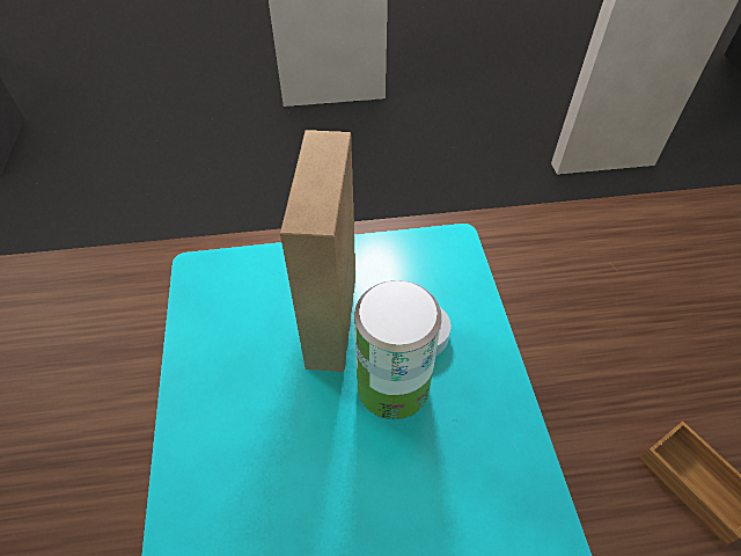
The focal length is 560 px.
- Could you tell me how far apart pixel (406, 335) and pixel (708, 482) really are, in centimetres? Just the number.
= 28.5
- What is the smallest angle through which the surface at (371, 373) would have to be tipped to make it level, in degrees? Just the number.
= 90
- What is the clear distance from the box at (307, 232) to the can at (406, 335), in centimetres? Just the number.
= 1.5
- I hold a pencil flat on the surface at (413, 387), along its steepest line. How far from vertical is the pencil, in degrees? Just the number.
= 0
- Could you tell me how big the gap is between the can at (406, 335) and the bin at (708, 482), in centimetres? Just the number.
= 18.4
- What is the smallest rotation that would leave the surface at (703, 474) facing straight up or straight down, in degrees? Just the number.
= 0
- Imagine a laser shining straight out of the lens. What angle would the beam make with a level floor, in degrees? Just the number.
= 51
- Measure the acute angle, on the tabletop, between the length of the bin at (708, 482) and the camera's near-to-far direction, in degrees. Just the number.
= 34
